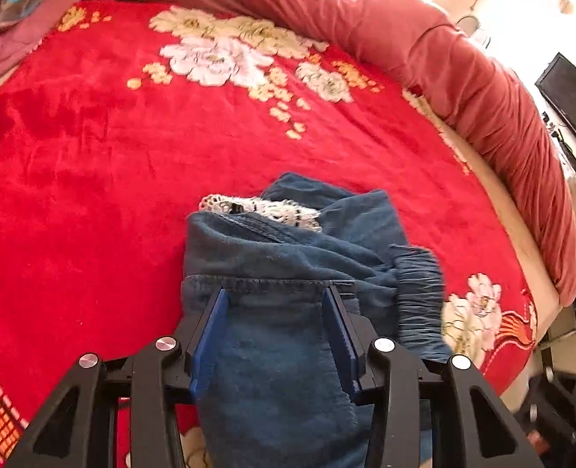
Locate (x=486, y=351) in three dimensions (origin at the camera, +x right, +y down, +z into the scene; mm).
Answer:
(230, 135, 224)

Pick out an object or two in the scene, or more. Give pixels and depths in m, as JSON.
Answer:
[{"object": "red blanket", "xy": [100, 148], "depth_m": 0.168}]

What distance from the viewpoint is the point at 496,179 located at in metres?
0.643

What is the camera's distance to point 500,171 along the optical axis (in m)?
0.660

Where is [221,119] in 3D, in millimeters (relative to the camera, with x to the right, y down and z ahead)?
(-63, -111, 236)

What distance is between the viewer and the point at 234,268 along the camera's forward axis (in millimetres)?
123

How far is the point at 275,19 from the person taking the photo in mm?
435

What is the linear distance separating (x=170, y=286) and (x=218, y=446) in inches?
3.68

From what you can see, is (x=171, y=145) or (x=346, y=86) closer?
(x=171, y=145)

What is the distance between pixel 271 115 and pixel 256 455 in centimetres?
28.8

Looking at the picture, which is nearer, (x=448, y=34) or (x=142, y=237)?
(x=142, y=237)

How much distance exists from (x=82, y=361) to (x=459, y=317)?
0.966 feet

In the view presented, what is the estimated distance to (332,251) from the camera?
141mm

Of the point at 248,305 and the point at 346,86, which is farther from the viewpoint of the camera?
the point at 346,86

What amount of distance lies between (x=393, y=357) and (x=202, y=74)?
1.066 ft

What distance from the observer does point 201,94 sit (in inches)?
9.65

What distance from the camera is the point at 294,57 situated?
391 mm

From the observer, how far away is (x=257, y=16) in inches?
16.93
